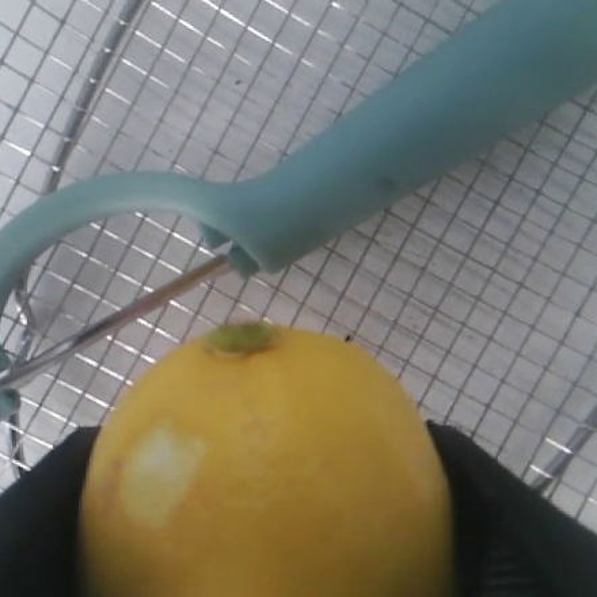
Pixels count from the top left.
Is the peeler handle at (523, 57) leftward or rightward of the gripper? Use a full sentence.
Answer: Relative to the gripper, the peeler handle at (523, 57) is on the right.
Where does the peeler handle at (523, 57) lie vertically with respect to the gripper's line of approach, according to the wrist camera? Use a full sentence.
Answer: To bring the jaws onto the peeler handle at (523, 57) vertically in the wrist view, the gripper should travel 0.069 m up.
